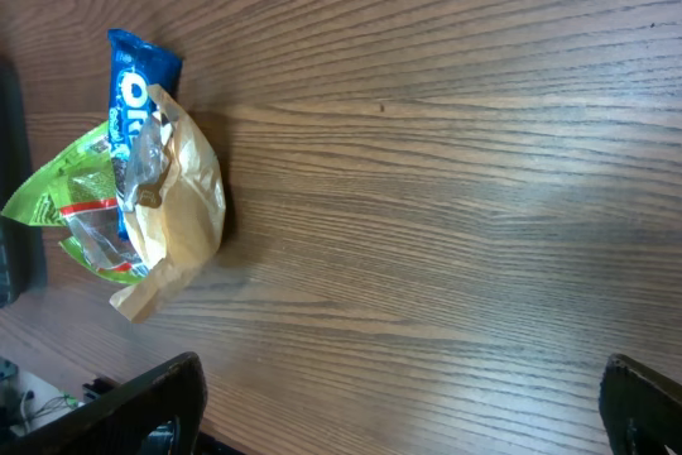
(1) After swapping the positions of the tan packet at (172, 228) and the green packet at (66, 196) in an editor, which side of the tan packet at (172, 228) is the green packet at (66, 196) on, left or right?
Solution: right
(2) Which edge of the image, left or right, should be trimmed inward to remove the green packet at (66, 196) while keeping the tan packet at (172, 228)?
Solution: left
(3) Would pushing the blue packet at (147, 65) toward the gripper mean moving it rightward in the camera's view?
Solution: yes
